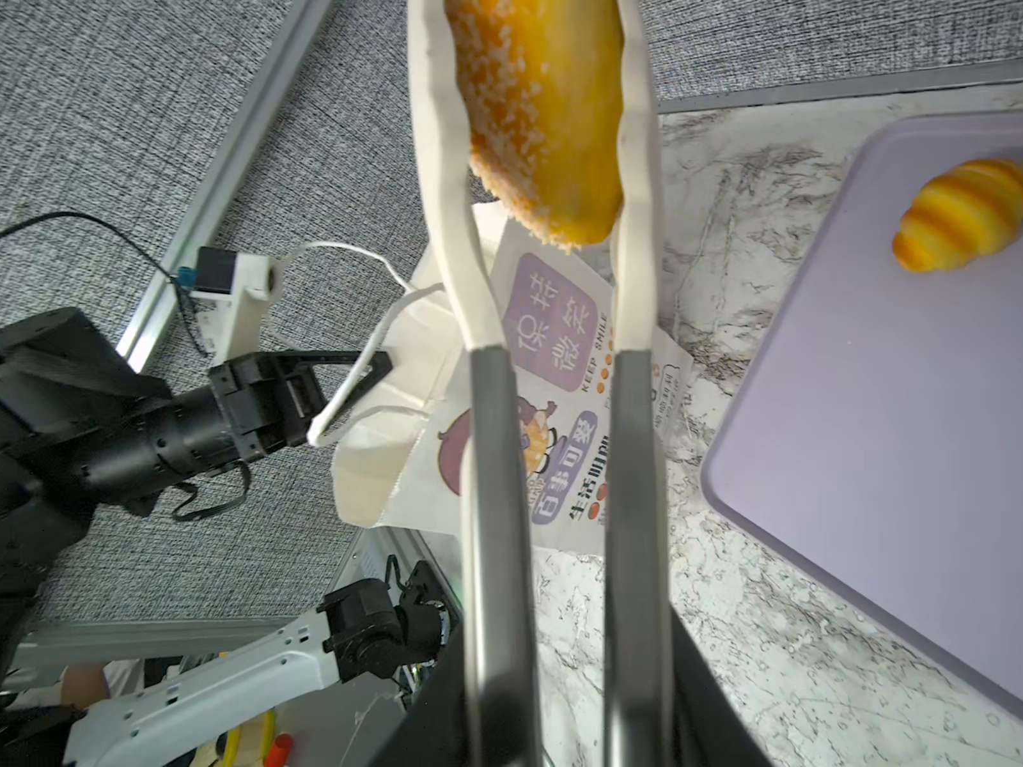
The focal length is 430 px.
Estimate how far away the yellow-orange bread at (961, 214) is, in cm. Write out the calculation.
Real size ≈ 6.4 cm
Edges: (945, 173), (977, 256)
Apparent size = √((977 − 945)² + (256 − 173)²) = 89 px
Depth = focal length × real size ÷ apparent size = 430 × 6.4 ÷ 89 = 30.9 cm
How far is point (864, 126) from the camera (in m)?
0.43
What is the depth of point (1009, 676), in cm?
25.9
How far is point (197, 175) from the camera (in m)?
0.53
